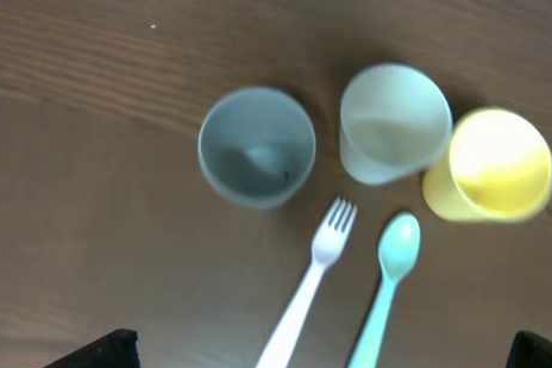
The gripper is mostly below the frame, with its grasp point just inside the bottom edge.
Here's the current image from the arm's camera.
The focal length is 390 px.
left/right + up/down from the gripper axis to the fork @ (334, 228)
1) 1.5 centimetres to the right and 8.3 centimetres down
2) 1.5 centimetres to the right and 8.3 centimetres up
1)
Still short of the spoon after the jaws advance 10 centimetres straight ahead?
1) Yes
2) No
1)
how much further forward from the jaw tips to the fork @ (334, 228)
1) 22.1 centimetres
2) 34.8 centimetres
1)
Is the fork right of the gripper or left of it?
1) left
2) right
2)
